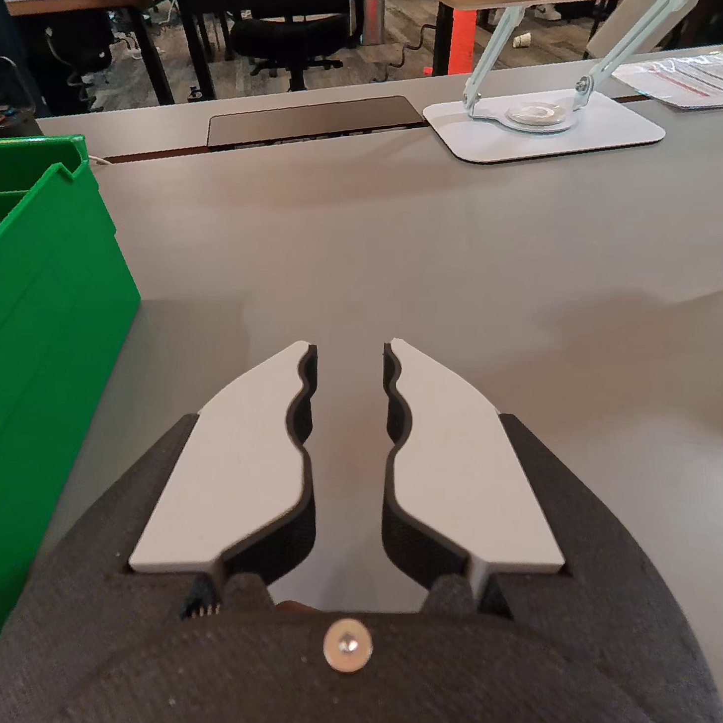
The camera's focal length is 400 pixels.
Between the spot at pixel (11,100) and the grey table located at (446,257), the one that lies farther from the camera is the spot at pixel (11,100).
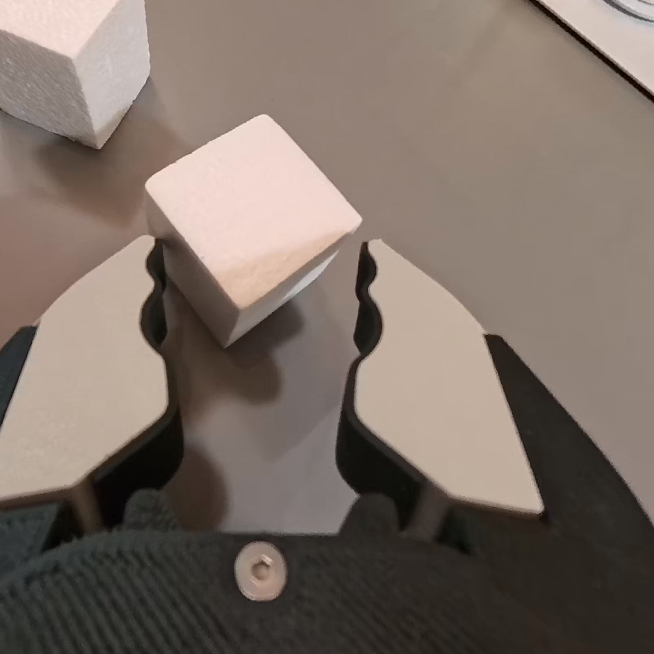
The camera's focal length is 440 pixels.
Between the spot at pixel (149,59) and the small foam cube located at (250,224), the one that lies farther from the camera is the spot at pixel (149,59).
